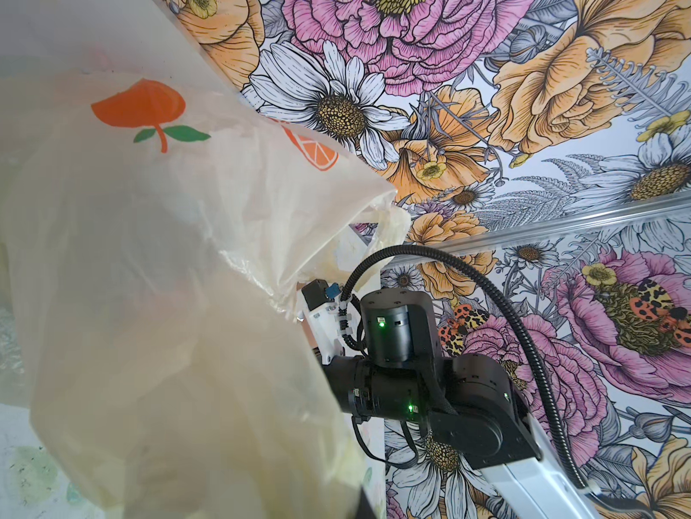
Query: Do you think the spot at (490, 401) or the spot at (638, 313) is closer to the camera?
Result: spot at (490, 401)
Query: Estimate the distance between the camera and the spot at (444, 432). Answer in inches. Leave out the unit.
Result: 10.7
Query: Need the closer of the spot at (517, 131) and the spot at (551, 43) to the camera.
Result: spot at (551, 43)
